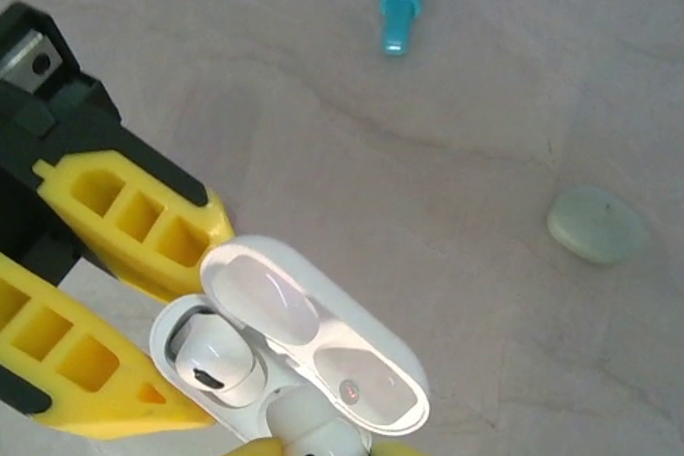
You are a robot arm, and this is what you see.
the pale green case aperture needed	6.1 centimeters
depth of the pale green case	35.5 centimeters
